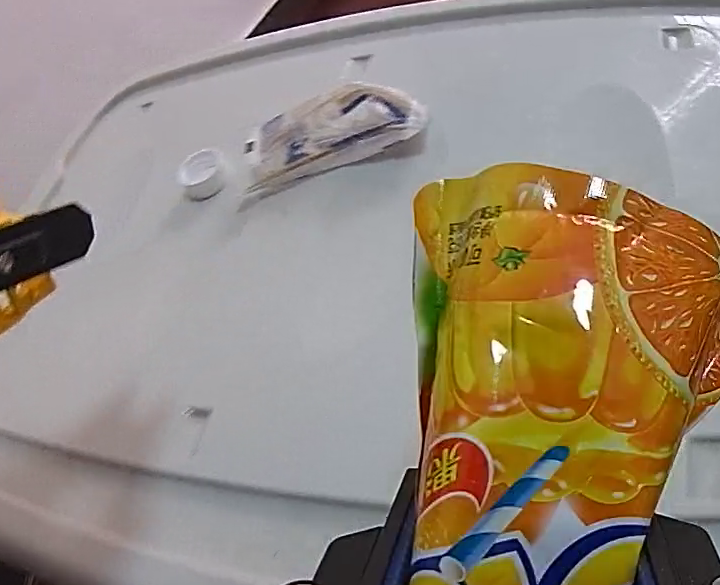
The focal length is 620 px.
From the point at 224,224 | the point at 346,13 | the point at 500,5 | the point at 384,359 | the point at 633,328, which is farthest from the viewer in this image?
the point at 346,13

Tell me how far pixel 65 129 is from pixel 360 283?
2.519 ft

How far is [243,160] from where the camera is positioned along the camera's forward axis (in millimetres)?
414

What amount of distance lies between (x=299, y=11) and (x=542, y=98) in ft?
4.14

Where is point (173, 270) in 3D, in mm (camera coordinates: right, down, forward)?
(-116, -14, 368)

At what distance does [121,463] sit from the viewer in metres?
0.29

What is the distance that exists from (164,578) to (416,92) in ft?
1.04

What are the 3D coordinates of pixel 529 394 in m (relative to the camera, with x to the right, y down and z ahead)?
(0.024, 0.015, 0.086)

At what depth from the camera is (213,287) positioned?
34.1cm

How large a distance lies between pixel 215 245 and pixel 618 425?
0.32 meters

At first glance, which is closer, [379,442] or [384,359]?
[379,442]

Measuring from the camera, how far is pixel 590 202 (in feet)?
0.32

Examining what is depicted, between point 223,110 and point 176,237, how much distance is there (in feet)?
0.46

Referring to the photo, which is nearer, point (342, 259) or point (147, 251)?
point (342, 259)

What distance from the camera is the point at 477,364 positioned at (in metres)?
0.09

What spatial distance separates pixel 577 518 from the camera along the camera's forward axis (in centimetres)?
7.8

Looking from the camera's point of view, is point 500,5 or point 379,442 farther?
point 500,5

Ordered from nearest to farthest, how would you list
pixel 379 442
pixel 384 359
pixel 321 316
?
pixel 379 442, pixel 384 359, pixel 321 316

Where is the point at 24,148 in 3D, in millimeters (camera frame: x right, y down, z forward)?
(-502, -209, 788)

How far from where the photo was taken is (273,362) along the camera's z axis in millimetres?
289

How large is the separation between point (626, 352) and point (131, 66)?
1.07 m

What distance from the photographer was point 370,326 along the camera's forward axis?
0.28m

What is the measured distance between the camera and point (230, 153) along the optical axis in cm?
42.8
